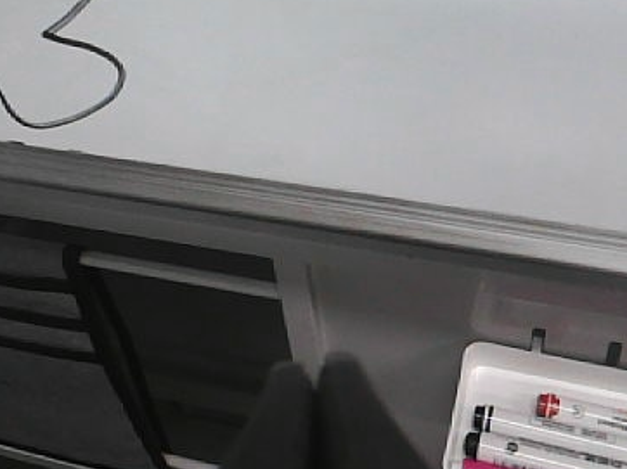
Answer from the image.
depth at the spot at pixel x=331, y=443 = 9 cm
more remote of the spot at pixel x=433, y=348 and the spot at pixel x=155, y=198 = the spot at pixel x=433, y=348
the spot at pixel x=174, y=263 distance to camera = 52 cm
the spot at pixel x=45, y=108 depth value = 42 cm
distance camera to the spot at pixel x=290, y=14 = 37 cm
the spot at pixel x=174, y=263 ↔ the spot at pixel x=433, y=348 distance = 16 cm
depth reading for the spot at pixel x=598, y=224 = 36 cm
